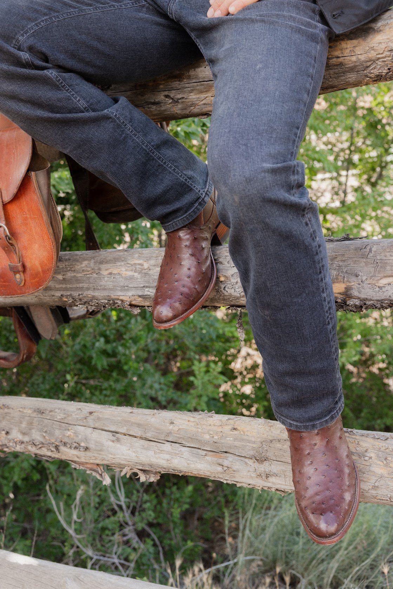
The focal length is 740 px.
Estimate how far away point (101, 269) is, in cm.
155.3
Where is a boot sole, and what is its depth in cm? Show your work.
Position in the image: (214, 241)
Edge pixels: (168, 329), (228, 228)
Apparent size = √((228 − 168)² + (329 − 228)²) = 117 px
Real size ≈ 22.7 cm
Depth = focal length × real size ÷ apparent size = 740 × 22.7 ÷ 117 = 143.6 cm
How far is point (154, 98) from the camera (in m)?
1.47
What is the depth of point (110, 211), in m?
1.65
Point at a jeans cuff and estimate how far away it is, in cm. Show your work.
Position in the image: (315, 423)
Edge pixels: (282, 424), (341, 411)
Apparent size = √((341 − 282)² + (424 − 411)²) = 60 px
Real size ≈ 10.0 cm
Depth = focal length × real size ÷ apparent size = 740 × 10.0 ÷ 60 = 123.3 cm
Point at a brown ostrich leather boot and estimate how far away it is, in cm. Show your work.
Position in the image: (188, 268)
Edge pixels: (163, 328), (215, 191)
Apparent size = √((215 − 163)² + (328 − 191)²) = 147 px
Real size ≈ 26.6 cm
Depth = focal length × real size ÷ apparent size = 740 × 26.6 ÷ 147 = 133.9 cm
